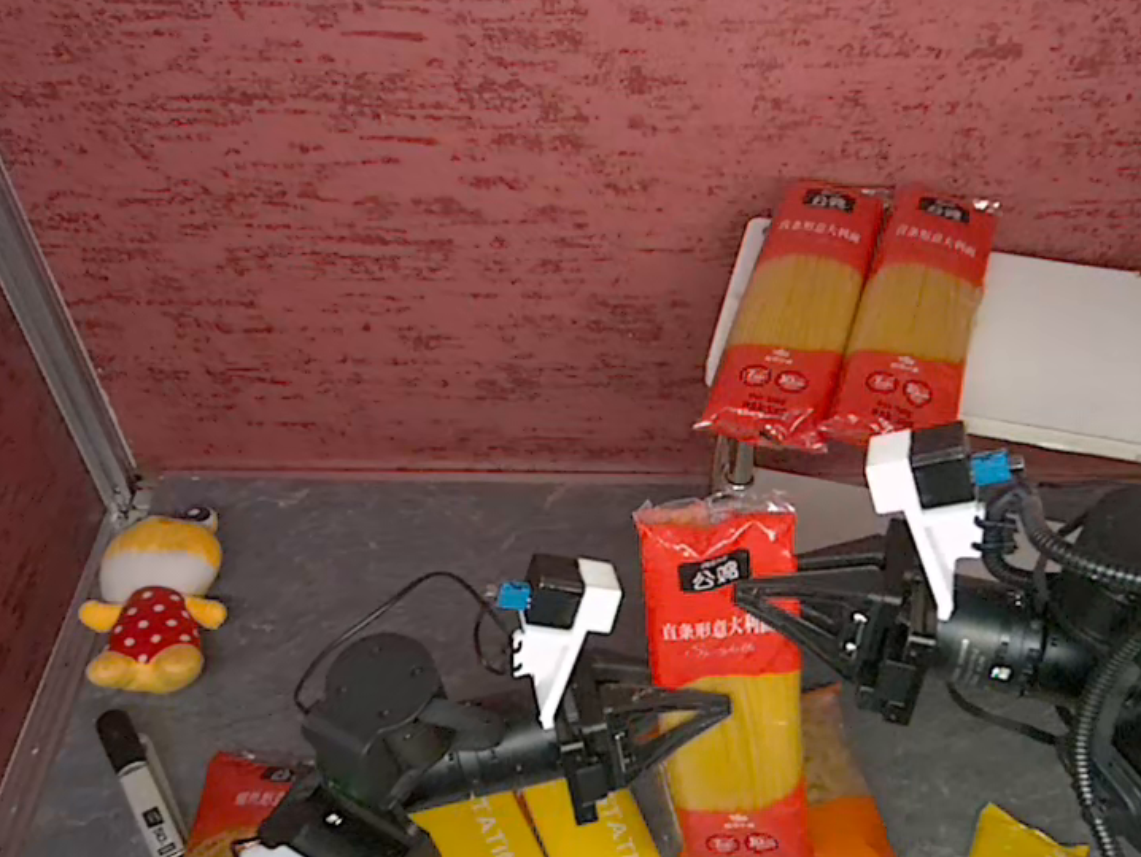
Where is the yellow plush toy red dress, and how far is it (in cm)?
(156, 608), 104.4 cm
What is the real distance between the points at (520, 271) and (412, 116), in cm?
16.8
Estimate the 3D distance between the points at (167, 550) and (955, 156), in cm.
78.2
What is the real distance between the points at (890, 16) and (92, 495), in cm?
92.1
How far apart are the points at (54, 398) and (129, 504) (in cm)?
14.3
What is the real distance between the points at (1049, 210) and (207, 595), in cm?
84.4
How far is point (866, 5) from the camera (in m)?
0.869
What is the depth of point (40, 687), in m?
1.120
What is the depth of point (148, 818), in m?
0.937
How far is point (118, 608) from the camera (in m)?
1.057
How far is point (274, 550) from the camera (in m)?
1.178
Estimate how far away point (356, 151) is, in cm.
96.8
